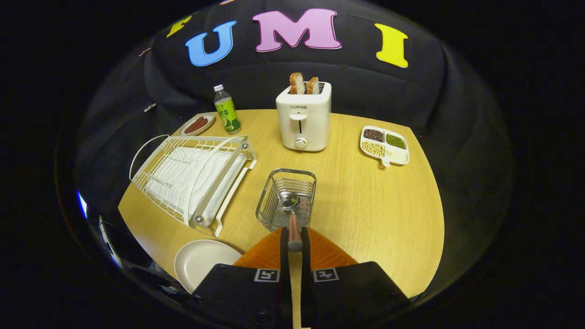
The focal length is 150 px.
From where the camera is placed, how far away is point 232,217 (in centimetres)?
27.4

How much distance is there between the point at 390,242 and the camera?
0.21 metres

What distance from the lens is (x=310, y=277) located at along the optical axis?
64mm

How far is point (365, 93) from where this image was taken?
0.52 meters

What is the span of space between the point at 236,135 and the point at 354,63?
567 mm

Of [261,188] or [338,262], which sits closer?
[338,262]

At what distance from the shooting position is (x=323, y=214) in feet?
0.88

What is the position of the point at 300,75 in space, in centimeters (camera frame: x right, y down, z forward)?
(1.2, -29.4, 32.6)

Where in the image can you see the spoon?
[292, 218]

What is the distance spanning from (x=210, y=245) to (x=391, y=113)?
0.86 metres

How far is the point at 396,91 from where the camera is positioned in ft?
1.51

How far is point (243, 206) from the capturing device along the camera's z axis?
29.0cm

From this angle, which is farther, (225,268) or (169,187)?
(169,187)

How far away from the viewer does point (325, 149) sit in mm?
396

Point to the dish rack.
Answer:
(192, 176)

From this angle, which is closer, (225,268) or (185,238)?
(225,268)

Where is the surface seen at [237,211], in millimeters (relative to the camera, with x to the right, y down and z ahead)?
(-121, 97, 283)

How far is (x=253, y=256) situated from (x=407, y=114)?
0.83 meters

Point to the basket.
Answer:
(286,199)

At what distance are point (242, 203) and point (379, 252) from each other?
29.3 centimetres
